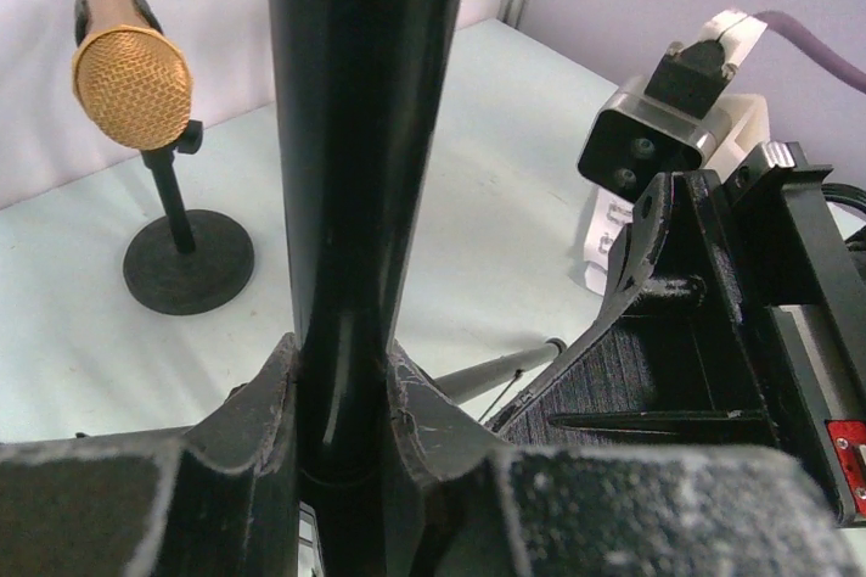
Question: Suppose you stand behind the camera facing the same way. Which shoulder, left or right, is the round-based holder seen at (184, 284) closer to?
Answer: left

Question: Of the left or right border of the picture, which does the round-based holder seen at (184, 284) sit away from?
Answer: right

